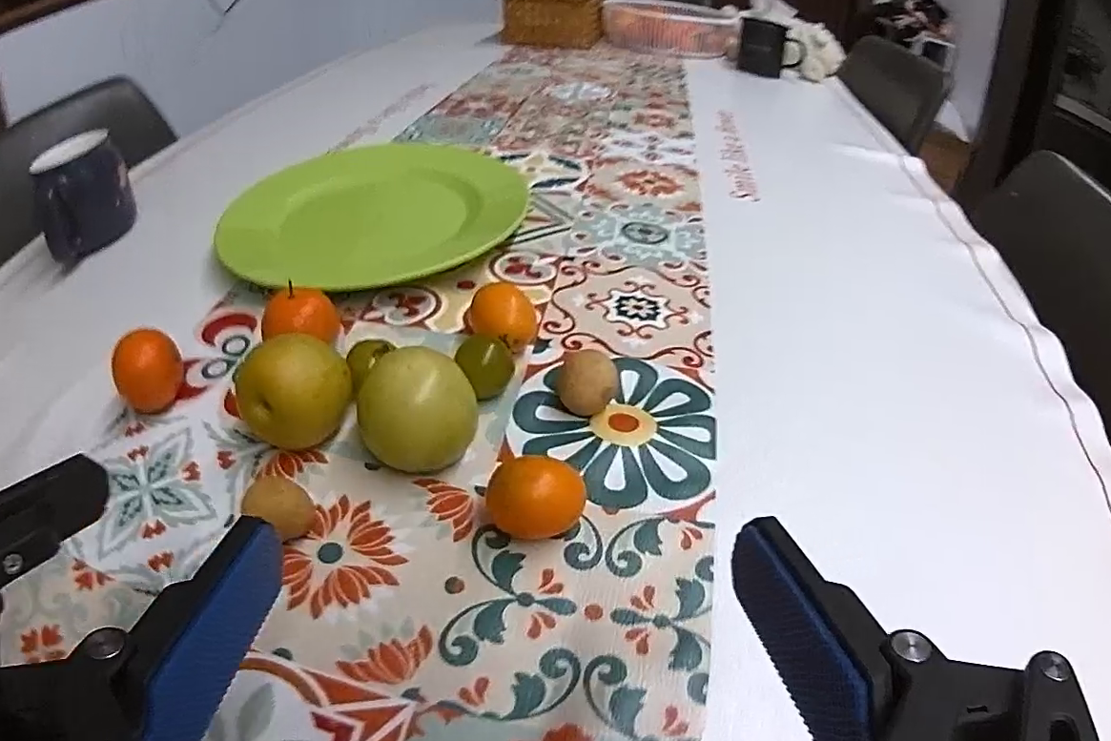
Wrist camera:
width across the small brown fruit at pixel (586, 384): 26 mm
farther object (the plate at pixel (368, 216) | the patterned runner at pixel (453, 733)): the plate
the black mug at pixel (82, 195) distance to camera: 373 mm
